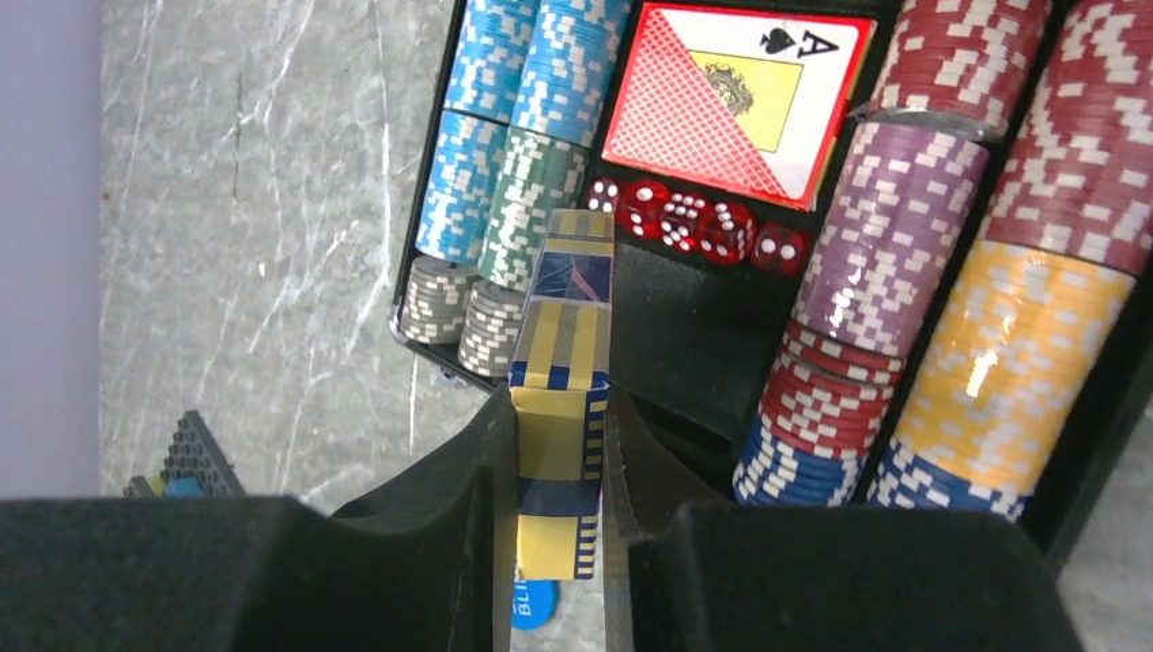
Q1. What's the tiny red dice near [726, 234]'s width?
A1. 0.022 metres

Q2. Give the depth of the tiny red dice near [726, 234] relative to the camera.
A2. 0.222 metres

